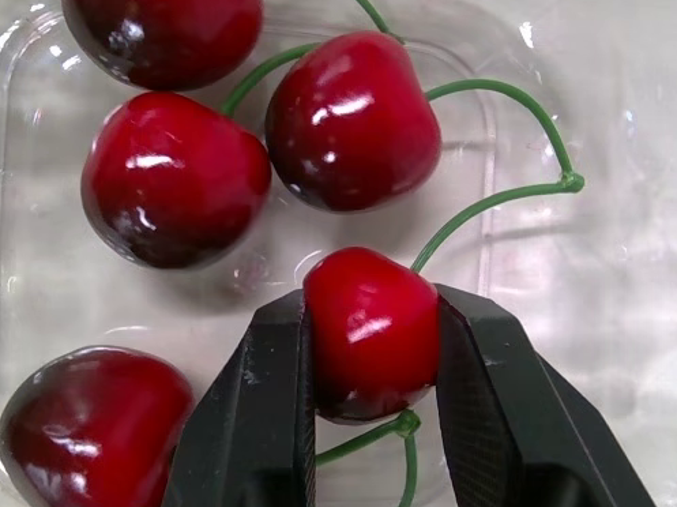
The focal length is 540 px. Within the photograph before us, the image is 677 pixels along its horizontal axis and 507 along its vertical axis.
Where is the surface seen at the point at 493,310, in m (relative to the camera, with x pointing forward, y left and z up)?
(0.083, -0.024, -0.009)

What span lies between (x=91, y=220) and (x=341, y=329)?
0.150ft

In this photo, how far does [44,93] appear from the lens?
0.347ft

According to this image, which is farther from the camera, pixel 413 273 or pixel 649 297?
pixel 649 297

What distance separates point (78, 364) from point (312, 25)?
0.08 m

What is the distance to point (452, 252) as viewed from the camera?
0.386 feet

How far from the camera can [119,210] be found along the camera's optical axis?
0.09 metres

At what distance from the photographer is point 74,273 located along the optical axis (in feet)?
0.35

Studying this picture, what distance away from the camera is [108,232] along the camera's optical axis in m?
0.09

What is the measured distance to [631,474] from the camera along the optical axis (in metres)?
0.06

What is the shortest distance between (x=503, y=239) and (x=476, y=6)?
51 mm

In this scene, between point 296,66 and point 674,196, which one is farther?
point 674,196

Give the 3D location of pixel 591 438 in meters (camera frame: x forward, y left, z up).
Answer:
(0.063, -0.030, -0.022)

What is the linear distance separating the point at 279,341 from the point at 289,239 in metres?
0.04

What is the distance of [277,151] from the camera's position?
0.317ft

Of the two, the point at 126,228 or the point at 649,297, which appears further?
the point at 649,297

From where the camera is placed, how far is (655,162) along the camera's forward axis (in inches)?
4.86

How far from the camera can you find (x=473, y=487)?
0.07 m

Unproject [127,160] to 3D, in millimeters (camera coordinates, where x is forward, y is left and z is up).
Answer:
(84, 33, 15)

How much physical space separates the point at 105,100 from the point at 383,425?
0.09 metres

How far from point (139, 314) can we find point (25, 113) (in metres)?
0.05
